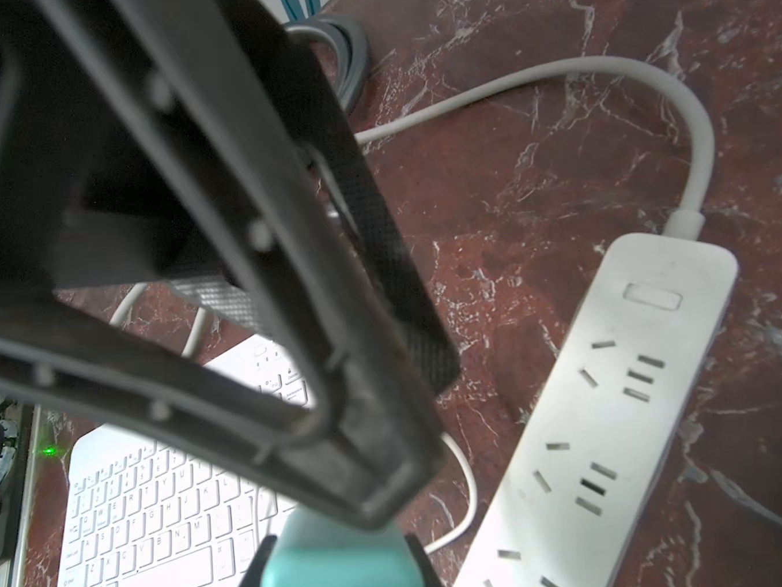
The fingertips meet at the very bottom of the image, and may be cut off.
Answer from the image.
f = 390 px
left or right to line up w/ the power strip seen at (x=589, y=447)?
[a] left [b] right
b

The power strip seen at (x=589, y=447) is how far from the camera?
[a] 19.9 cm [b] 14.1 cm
b

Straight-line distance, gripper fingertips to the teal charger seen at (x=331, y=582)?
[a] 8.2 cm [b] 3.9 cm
b

